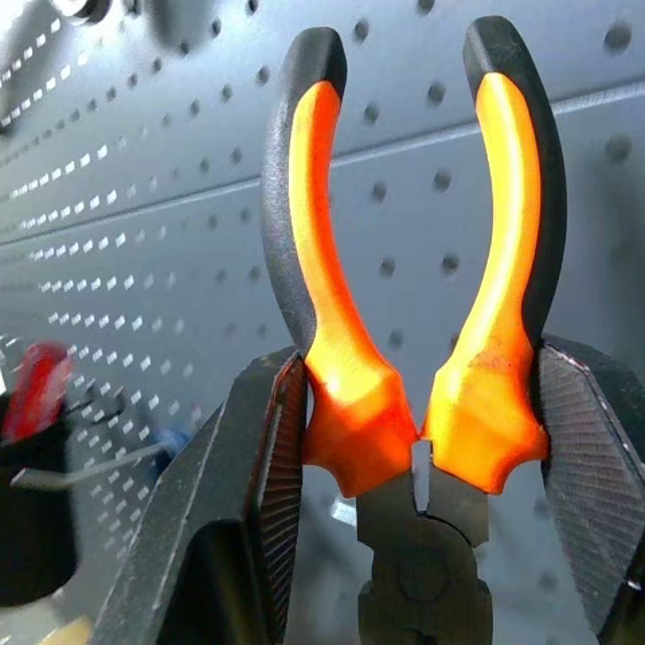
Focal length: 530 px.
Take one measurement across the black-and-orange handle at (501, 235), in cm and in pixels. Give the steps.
True span ≈ 7.9 cm
Endpoints: (482, 487), (518, 33)
Span in pixels = √((518 - 482)² + (487 - 33)²) = 455 px
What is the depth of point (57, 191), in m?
0.36
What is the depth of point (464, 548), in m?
0.08
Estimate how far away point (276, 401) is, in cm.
7.7
